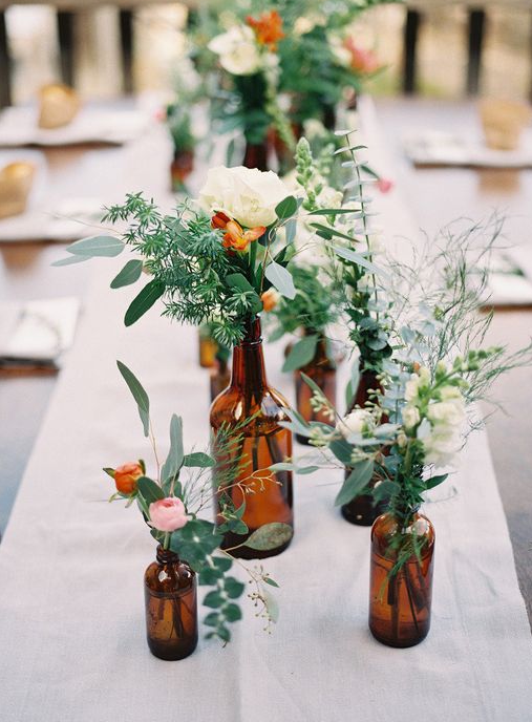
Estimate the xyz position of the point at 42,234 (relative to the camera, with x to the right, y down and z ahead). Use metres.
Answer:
(-0.44, -0.25, 1.95)

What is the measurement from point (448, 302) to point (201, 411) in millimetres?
506

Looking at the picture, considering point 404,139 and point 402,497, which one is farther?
point 404,139

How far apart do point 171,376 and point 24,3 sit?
1.98 meters

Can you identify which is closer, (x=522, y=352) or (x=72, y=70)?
(x=522, y=352)

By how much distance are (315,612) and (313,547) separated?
108 mm

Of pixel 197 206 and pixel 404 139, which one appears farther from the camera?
pixel 404 139

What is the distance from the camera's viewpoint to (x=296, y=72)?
2063 mm

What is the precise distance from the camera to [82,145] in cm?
250

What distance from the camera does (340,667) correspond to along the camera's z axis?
0.92 m

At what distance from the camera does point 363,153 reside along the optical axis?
2.26 m

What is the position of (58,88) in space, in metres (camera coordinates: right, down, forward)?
(-0.53, -0.69, 2.52)

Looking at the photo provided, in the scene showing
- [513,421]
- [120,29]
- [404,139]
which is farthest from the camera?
[120,29]

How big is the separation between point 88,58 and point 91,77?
121mm

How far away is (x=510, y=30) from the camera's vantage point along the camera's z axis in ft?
20.1

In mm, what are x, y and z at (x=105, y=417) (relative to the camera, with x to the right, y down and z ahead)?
(-225, 79, 1380)

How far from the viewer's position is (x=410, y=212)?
2043 mm

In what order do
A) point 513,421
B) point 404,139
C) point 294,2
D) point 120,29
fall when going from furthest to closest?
point 120,29
point 404,139
point 294,2
point 513,421

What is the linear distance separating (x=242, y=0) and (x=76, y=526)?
1.46 metres

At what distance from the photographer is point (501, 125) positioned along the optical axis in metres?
2.35

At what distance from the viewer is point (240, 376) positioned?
3.31 ft

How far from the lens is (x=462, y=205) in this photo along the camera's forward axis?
2083mm

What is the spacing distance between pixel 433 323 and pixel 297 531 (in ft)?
1.14
